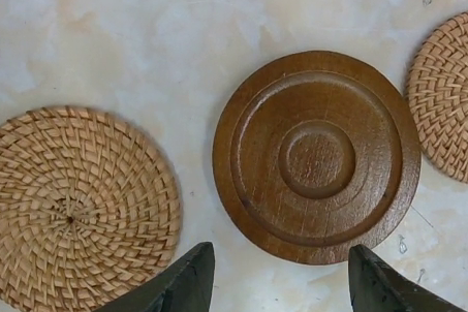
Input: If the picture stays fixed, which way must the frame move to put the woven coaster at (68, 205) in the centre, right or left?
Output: Left
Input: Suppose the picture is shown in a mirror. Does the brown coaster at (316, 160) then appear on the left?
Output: Yes
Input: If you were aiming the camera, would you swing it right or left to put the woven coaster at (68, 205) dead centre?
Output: Left
